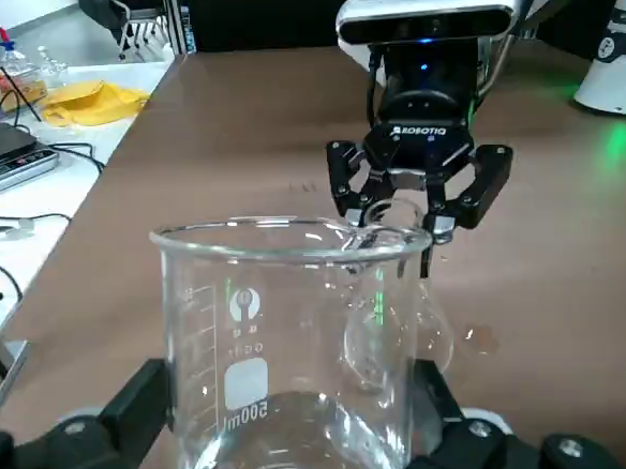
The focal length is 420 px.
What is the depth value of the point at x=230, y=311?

~0.133 m

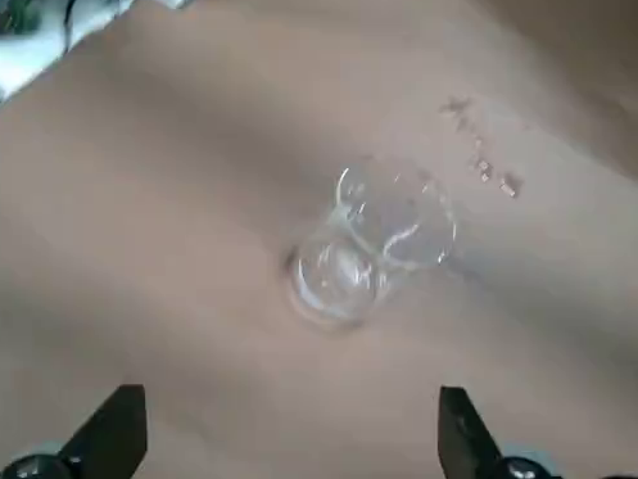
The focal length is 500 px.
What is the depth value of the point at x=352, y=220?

~0.484 m

